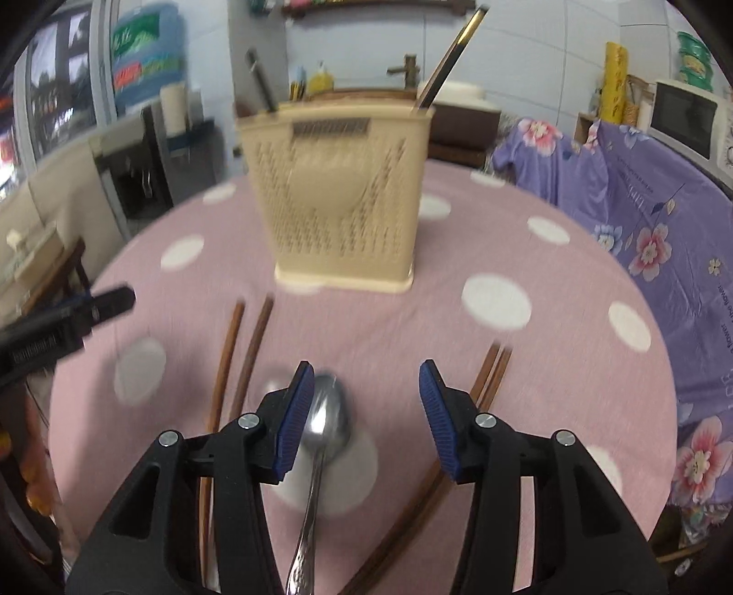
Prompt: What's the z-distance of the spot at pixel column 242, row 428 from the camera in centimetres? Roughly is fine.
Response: 7 cm.

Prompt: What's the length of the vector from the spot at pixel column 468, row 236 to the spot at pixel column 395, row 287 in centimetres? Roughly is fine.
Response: 14 cm.

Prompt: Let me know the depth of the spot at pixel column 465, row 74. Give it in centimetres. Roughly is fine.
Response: 80 cm.

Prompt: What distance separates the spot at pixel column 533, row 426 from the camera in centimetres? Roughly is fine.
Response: 15 cm.

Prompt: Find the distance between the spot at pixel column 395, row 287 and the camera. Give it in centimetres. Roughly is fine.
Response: 25 cm.

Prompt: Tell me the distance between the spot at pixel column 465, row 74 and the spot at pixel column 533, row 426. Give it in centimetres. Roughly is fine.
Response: 119 cm.

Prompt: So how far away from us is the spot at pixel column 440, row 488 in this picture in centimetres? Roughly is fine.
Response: 13 cm.

